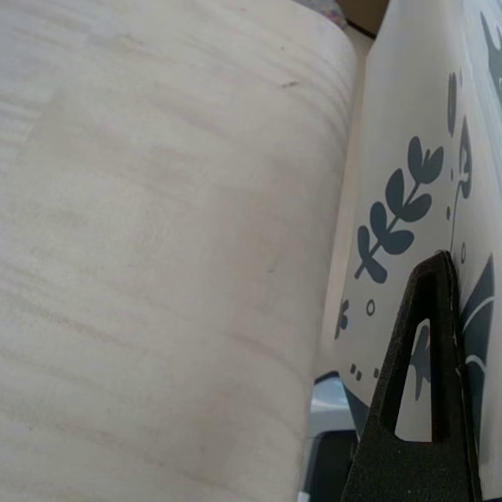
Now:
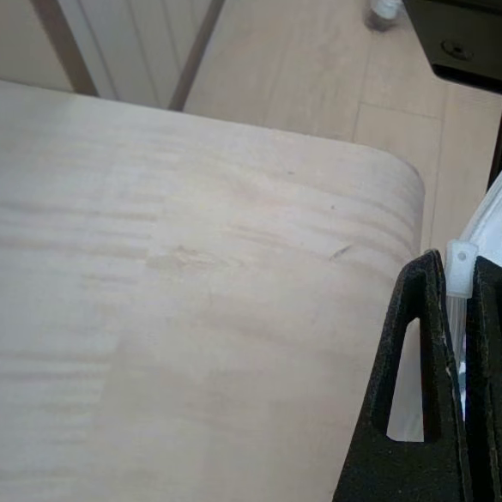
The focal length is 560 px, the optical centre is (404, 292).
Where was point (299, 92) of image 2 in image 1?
hidden
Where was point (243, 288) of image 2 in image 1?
[191, 86]
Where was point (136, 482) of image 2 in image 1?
[63, 221]
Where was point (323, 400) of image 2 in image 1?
[266, 195]
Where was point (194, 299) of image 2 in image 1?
[139, 82]
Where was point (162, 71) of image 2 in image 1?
hidden
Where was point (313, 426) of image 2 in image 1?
[256, 215]
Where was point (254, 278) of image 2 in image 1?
[203, 81]
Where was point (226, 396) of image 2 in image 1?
[168, 169]
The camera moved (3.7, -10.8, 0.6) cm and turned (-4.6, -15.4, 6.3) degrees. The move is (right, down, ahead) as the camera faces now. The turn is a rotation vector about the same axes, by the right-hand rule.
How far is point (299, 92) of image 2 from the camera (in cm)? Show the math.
Same point in image 1: hidden, so can't triangulate
Depth by eye ≈ 131.4 cm
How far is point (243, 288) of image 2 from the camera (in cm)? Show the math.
Same point in image 1: (191, 86)
Lens distortion: small
Without the rotation = (191, 86) rotated by (4.6, 15.4, -6.3) degrees = (324, 65)
Parallax in y = 65 − 288 = -223 px
Pixels from centre = 65 − 292 = -227 px
Depth = (focal length × move down − pixels from centre × move ahead) / parallax = (560 × (-10.8) − (-227) × 0.6) / (-223) = (-6048 − (-136.2)) / (-223) = -5911.8 / (-223) = 26.5 cm
